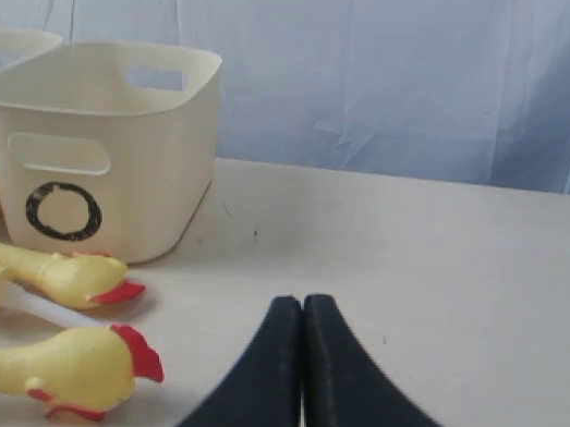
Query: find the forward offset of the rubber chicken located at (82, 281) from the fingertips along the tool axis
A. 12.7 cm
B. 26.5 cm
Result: B
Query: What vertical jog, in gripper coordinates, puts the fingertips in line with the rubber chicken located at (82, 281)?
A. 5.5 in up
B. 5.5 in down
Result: B
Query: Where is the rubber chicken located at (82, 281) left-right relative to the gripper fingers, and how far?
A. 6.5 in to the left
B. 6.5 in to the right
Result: A
